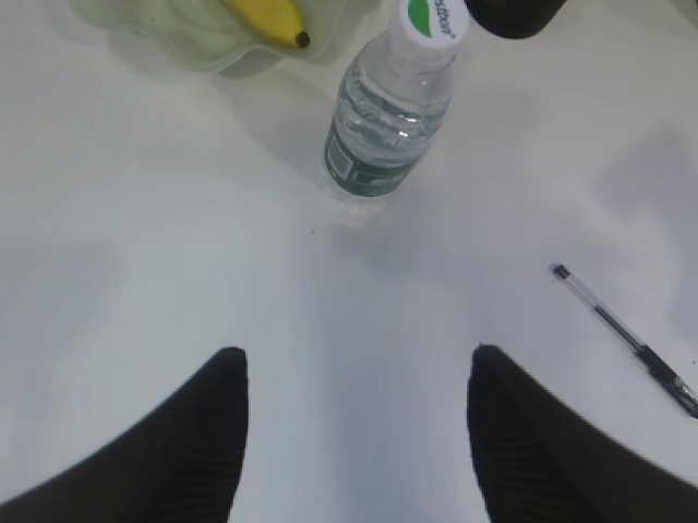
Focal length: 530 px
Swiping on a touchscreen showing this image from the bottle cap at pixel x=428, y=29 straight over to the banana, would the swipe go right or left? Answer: left
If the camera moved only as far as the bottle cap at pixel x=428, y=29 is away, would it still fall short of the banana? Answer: yes
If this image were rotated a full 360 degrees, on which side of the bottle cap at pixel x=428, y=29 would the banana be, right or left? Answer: left
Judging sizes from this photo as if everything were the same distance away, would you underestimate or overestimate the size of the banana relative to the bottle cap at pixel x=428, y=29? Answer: underestimate
